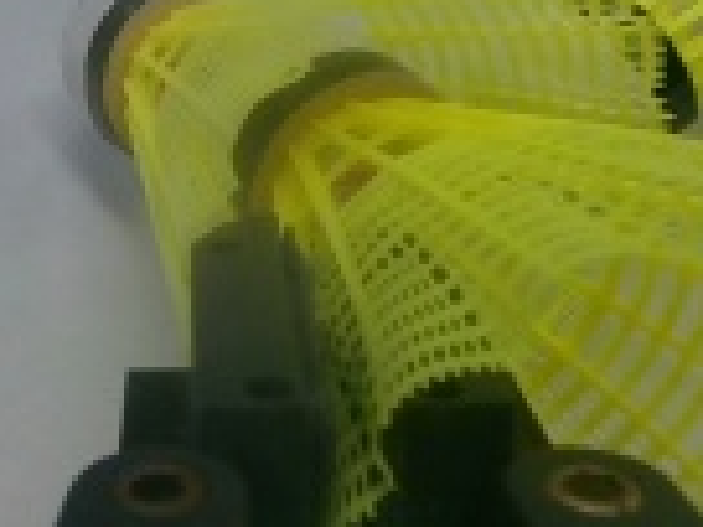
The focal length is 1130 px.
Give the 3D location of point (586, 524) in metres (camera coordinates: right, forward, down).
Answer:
(0.014, 0.070, 0.016)

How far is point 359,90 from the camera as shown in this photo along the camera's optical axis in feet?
0.356

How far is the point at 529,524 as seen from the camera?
70mm

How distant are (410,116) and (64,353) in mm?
64

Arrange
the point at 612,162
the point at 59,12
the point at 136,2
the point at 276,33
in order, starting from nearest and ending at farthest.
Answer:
the point at 612,162 → the point at 276,33 → the point at 136,2 → the point at 59,12

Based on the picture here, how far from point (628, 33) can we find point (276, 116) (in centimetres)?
4.8

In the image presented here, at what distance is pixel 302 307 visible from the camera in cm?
8.8

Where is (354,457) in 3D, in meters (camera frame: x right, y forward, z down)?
(0.000, 0.081, 0.014)

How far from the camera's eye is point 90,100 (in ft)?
0.513

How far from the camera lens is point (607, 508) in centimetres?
7.2

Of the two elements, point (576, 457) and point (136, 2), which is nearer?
point (576, 457)

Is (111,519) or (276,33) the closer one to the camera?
(111,519)

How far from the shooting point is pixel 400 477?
76mm

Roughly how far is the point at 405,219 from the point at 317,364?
0.052 feet

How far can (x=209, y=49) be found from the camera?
0.126 meters

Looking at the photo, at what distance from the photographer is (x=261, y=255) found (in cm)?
9.3

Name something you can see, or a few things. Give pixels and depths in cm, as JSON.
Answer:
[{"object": "yellow shuttlecock", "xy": [664, 322], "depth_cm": 12.4}]
